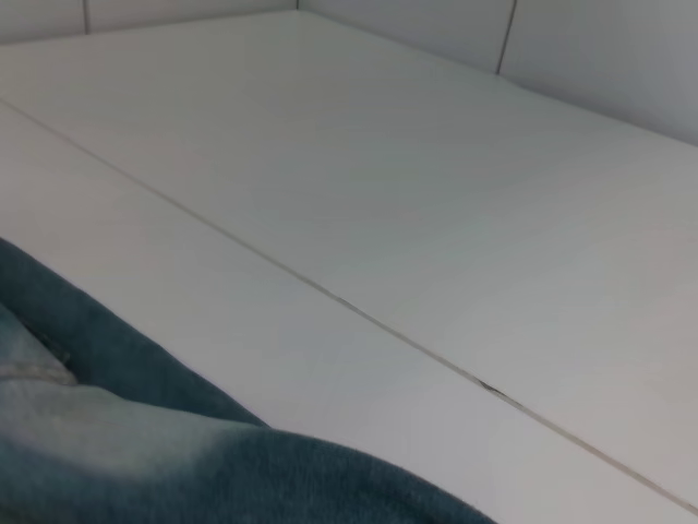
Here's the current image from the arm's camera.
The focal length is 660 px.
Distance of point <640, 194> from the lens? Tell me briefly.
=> The scene depth at point <640, 194> is 67.9 cm.
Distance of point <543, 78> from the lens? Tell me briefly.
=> The scene depth at point <543, 78> is 94.2 cm.
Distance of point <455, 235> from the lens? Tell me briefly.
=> The scene depth at point <455, 235> is 55.1 cm.
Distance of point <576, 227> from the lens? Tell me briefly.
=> The scene depth at point <576, 227> is 59.3 cm.
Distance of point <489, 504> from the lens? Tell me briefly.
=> The scene depth at point <489, 504> is 31.9 cm.
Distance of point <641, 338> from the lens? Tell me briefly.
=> The scene depth at point <641, 338> is 45.5 cm.
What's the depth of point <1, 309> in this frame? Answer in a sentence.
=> In this image, the depth of point <1, 309> is roughly 38.3 cm.
